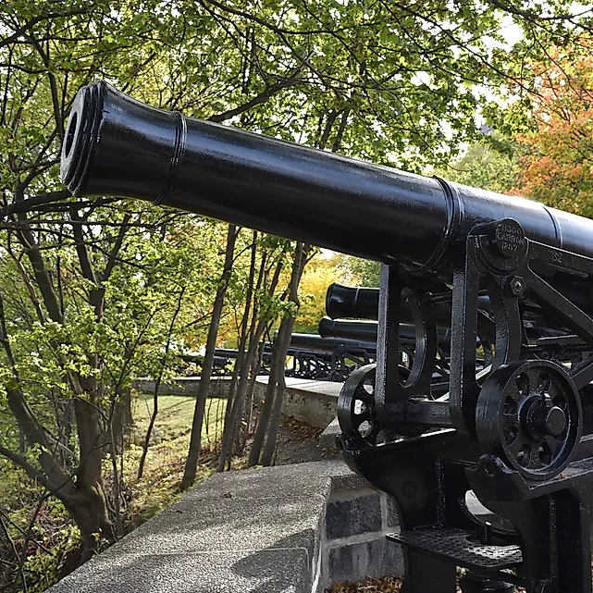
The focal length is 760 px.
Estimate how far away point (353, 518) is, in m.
4.297
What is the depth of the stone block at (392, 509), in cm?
440.2
